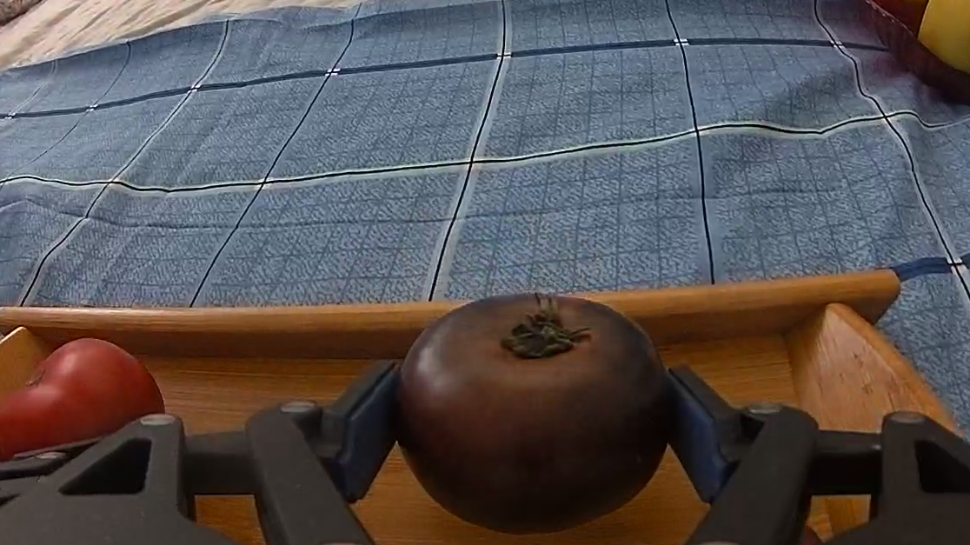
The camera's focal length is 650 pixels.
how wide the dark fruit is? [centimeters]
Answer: 5.2
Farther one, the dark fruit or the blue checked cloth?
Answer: blue checked cloth
